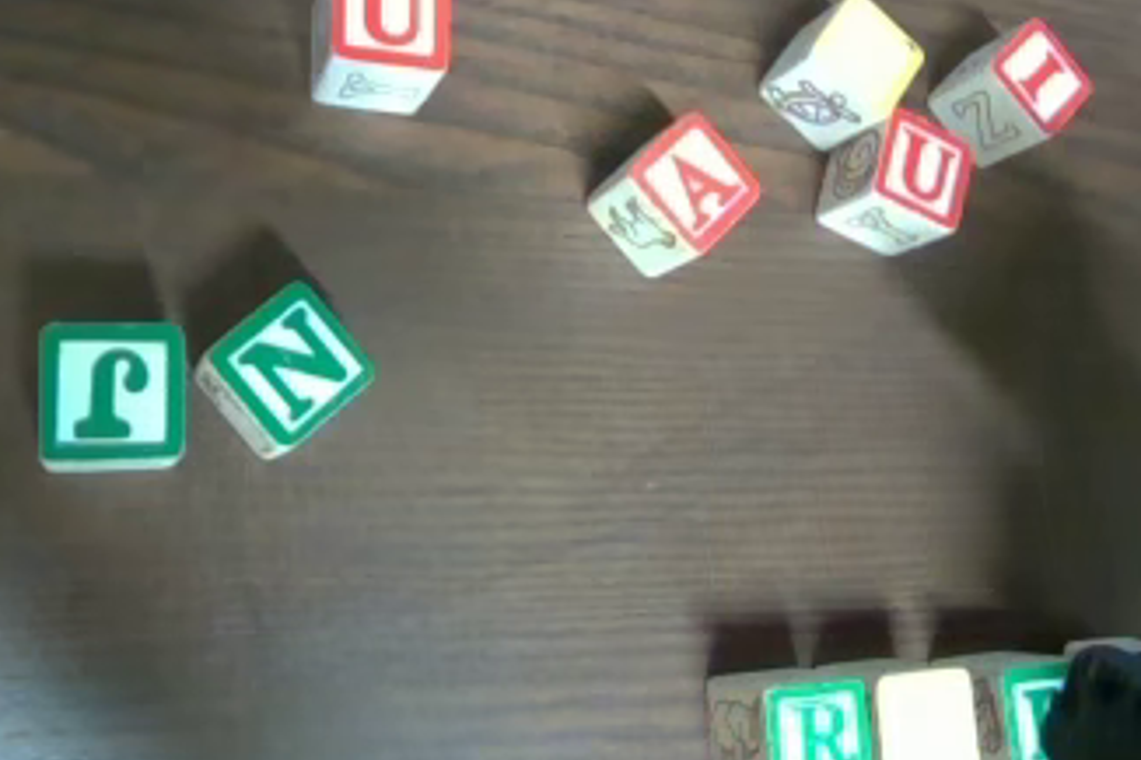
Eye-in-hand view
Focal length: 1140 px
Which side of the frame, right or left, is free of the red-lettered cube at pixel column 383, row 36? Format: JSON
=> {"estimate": "right"}
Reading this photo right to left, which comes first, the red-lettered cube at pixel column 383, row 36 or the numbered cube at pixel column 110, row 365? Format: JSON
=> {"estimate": "the red-lettered cube"}
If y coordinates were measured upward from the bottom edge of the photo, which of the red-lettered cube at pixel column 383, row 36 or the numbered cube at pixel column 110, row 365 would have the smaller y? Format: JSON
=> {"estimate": "the numbered cube"}
